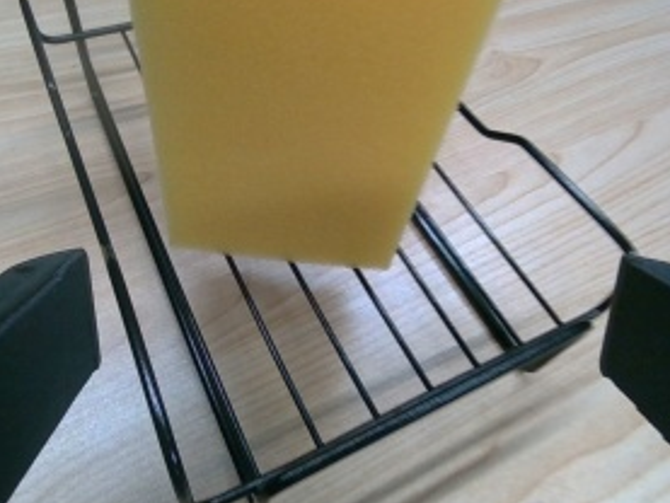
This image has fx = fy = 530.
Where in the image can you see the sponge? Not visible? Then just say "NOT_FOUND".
(308, 95)
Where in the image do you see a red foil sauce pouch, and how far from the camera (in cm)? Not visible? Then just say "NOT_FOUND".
NOT_FOUND
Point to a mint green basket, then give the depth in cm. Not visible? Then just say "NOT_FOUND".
NOT_FOUND
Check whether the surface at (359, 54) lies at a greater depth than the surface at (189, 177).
no
